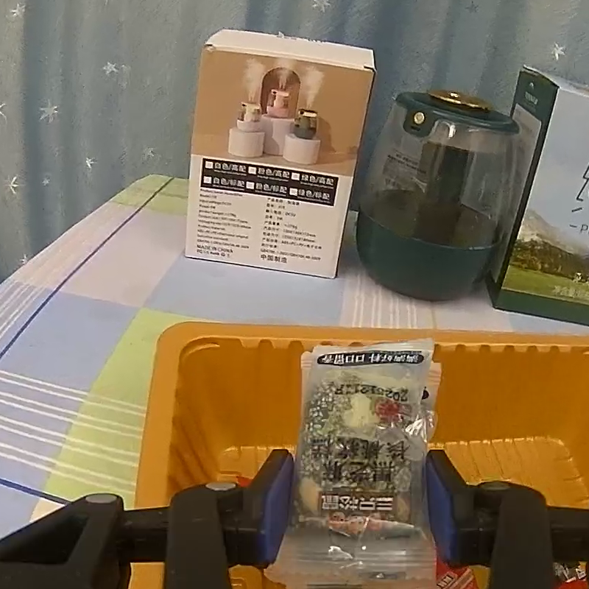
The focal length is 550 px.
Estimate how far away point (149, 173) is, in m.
0.66
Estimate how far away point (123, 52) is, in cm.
57.5
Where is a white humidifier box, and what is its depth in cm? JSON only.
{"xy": [246, 139], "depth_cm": 40.6}
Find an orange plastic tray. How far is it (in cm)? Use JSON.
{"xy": [544, 412], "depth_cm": 33.1}
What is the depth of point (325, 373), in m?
0.17
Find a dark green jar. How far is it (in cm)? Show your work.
Location: (430, 233)
Endpoints: (409, 296), (470, 97)
Span in pixels = √((470 - 409)² + (296 - 97)²) = 208 px
Real span ≈ 17.3 cm
Distance from the camera = focal length · real span / span in pixels = 550 · 17.3 / 208 = 45.7 cm
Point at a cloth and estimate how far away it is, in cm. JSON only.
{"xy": [20, 415], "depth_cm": 28.2}
